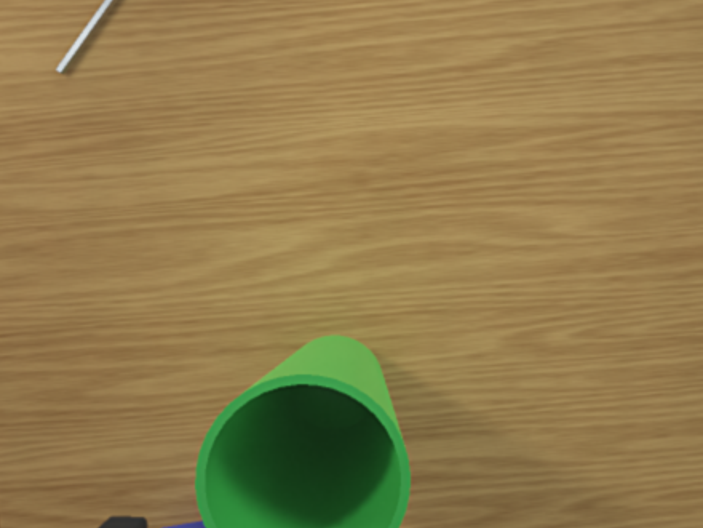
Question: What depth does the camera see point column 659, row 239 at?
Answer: 32.2 centimetres

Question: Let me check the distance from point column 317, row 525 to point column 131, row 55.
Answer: 22.1 centimetres

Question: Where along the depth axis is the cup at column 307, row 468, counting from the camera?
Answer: 29.6 centimetres

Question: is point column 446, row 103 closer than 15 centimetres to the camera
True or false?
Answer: false

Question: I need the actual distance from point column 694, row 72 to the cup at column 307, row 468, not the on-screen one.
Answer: 24.9 centimetres

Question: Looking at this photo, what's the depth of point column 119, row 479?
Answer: 34.7 centimetres

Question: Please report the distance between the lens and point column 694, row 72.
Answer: 31.4 centimetres

